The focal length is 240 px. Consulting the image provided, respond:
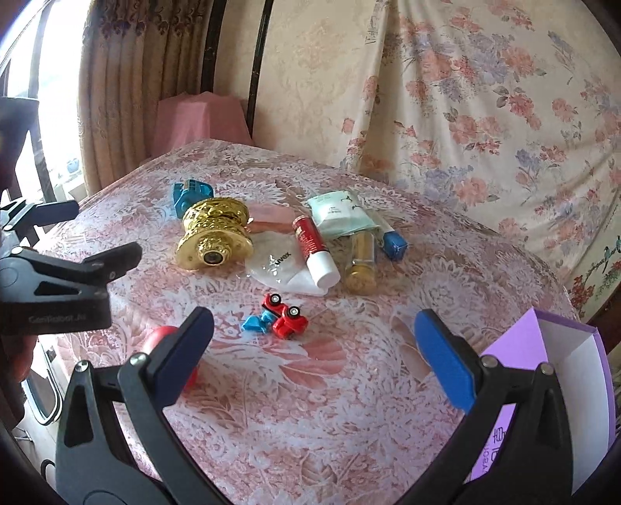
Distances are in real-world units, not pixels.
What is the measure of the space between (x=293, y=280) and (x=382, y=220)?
211 millimetres

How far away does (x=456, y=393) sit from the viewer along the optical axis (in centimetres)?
6.1

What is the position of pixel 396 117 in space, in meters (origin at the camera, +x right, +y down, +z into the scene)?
(0.280, -0.417, 0.699)

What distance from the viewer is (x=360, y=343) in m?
0.262

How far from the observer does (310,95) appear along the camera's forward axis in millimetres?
840

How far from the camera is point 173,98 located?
82.5cm

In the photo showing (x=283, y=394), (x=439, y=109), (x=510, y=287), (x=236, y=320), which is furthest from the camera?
(x=439, y=109)

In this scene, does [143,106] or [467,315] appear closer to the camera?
[467,315]

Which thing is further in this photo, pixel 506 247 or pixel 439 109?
pixel 439 109

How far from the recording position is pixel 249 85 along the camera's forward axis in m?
0.897

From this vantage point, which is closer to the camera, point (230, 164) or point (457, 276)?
point (457, 276)

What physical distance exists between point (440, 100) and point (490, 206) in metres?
0.420

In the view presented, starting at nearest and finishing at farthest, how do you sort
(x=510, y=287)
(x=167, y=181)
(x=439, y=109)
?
(x=510, y=287)
(x=167, y=181)
(x=439, y=109)

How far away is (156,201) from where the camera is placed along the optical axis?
1.384 ft

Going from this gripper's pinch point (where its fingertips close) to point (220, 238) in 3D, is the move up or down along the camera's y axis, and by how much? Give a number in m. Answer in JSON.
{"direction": "up", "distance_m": 0.039}

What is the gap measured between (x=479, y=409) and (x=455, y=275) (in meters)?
0.403

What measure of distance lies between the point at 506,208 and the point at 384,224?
64.2 cm

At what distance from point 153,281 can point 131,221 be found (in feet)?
0.576

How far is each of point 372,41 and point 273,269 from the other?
0.799m

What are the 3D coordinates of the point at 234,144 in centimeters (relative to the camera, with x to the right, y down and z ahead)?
(-25.7, -31.1, 70.4)

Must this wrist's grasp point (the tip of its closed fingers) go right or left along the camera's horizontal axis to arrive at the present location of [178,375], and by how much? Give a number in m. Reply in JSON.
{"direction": "left", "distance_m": 0.050}

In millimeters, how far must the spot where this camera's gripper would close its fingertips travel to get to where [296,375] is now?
142

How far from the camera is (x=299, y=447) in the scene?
16.1 centimetres

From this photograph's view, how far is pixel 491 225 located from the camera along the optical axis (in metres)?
0.726

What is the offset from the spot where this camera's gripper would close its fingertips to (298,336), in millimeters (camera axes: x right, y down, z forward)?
(-19, 75, 134)

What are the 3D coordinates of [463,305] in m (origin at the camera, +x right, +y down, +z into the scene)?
(0.245, 0.107, 0.328)

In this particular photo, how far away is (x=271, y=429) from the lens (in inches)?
6.81
